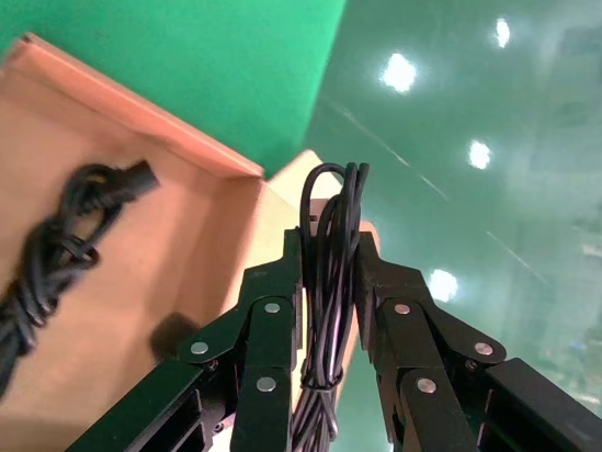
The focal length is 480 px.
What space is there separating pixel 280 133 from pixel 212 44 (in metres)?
0.098

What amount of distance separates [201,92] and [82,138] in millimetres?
104

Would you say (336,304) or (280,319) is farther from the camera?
(336,304)

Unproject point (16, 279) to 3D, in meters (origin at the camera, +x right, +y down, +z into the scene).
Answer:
(-0.182, 0.034, 0.303)

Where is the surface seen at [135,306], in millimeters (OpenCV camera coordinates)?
(-125, 61, 358)

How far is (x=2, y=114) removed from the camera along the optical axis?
0.296 m

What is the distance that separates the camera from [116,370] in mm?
349

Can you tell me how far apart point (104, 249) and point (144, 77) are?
0.130m

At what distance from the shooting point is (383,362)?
0.337 feet

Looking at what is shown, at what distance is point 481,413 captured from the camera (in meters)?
0.094

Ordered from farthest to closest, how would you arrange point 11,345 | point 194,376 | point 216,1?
point 216,1
point 11,345
point 194,376

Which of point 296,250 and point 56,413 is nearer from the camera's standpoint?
point 296,250

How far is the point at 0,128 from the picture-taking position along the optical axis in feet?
0.968

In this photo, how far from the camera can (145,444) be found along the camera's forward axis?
7.7 centimetres

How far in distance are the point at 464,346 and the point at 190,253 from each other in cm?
31.4

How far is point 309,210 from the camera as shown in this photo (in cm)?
15.2

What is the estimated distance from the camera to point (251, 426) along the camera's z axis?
76mm
